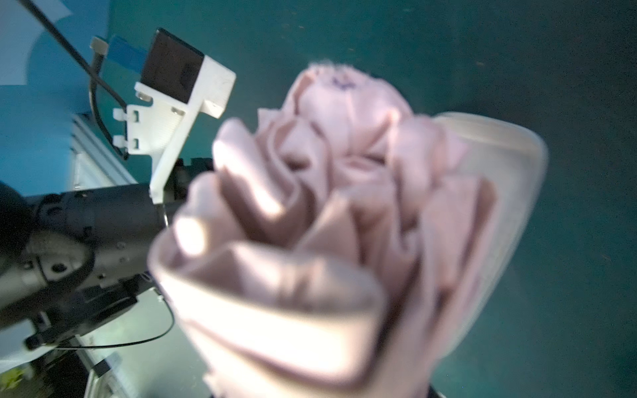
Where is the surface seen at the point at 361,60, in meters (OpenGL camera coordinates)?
(0.040, 0.110, -0.198)

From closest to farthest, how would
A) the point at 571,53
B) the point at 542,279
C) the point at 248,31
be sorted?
1. the point at 571,53
2. the point at 542,279
3. the point at 248,31

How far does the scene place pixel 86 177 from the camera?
0.466 m

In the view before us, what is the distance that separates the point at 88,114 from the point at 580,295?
2.389 feet

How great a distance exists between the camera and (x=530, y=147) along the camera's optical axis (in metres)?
0.162

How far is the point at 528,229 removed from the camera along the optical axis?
17.1cm

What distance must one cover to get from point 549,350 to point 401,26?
271mm

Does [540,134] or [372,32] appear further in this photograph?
[372,32]

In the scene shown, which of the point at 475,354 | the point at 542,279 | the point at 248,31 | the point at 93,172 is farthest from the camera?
the point at 93,172

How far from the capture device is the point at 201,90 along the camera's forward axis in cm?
14.1

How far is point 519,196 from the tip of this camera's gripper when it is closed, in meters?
0.176

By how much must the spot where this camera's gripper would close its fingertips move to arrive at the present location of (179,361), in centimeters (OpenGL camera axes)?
(-26.4, -25.0, -33.3)

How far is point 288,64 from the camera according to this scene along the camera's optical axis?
0.742 feet

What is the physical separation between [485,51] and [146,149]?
0.829 feet

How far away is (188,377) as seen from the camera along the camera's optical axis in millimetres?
427

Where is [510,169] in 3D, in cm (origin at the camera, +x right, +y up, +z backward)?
(14.6, 1.6, -16.8)

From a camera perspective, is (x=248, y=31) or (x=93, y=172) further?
(x=93, y=172)

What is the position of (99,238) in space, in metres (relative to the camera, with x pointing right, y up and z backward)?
(-0.150, -0.029, -0.153)

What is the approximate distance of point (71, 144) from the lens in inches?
18.35

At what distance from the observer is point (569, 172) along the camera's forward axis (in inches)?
6.14

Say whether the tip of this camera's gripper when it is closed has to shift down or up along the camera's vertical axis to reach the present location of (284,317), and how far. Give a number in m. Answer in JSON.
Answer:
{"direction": "up", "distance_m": 0.025}

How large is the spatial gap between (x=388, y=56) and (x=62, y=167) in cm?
69.2

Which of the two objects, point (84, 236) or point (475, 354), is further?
point (475, 354)

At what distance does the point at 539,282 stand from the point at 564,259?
0.023 m

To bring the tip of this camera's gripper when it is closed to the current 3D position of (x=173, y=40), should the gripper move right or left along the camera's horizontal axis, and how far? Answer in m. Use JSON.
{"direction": "left", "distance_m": 0.084}

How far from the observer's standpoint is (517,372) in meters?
0.192

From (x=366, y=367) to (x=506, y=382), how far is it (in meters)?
0.243
